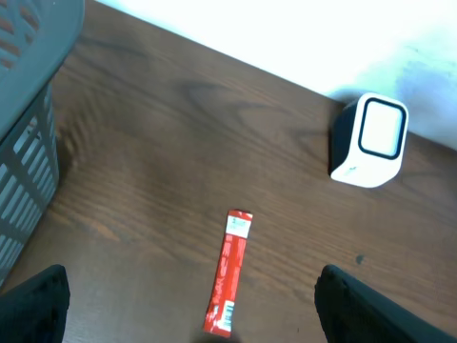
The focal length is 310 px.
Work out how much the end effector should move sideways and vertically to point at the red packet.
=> 1.3 in right, 10.2 in down
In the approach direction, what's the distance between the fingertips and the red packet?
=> 7.4 in
